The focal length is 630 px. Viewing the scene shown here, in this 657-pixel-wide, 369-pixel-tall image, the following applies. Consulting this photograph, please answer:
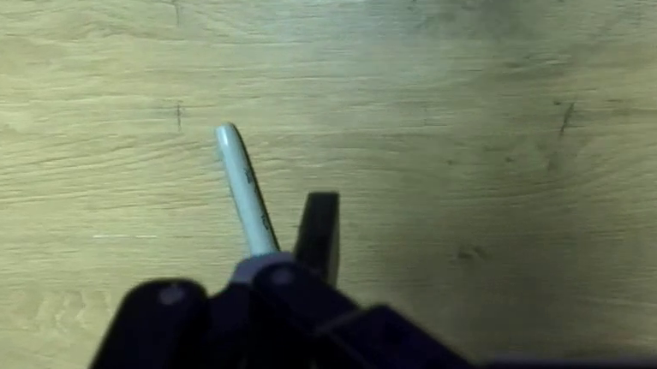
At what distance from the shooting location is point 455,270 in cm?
41.0

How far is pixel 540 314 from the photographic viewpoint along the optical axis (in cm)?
41.1

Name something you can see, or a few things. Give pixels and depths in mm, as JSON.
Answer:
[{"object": "pen", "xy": [242, 190], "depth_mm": 393}]

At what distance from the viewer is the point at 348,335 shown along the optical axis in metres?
0.093

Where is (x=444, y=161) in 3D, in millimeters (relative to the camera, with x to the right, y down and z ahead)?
(73, -15, 392)

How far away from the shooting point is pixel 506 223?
39.8 cm

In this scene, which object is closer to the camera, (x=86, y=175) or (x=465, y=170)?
(x=465, y=170)

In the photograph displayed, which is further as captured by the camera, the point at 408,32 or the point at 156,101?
the point at 156,101

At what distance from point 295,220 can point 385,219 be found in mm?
59

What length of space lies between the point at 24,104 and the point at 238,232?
15.7 centimetres

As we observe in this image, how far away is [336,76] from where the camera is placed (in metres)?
0.387

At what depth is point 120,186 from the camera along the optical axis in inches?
16.55

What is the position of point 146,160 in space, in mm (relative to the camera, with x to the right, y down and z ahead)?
(-117, -16, 414)

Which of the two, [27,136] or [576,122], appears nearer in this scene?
[576,122]

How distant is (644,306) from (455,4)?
9.13 inches

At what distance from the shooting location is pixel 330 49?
0.383 meters

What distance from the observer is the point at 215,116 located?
401mm

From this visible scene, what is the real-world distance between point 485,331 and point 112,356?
1.172ft
